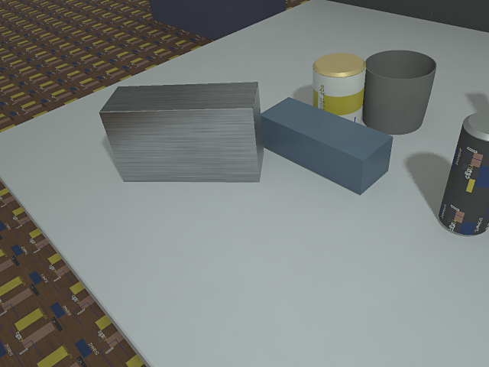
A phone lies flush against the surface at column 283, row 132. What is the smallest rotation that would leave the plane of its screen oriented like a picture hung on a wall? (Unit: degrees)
around 0 deg
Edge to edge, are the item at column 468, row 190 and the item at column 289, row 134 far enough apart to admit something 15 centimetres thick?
nope
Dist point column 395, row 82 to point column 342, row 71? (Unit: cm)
around 8 centimetres
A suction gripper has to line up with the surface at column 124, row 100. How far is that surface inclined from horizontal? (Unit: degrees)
around 0 deg
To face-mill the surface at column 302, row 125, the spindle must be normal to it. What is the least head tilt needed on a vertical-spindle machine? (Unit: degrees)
around 0 deg
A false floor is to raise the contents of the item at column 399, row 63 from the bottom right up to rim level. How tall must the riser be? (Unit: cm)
around 9 centimetres
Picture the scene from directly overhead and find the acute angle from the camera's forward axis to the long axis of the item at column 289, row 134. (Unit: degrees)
around 39 deg
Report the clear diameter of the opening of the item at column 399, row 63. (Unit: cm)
around 10 centimetres
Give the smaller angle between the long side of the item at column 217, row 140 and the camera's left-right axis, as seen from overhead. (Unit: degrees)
around 7 deg
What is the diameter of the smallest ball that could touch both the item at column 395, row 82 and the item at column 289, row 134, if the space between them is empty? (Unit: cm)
around 7 centimetres
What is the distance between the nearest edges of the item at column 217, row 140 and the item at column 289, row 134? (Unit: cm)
around 1 centimetre
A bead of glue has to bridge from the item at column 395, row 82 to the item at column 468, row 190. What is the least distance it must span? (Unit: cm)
around 16 centimetres
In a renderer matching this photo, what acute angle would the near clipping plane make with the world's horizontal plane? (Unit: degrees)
around 51 deg
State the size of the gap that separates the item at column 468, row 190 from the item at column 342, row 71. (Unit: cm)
around 18 centimetres
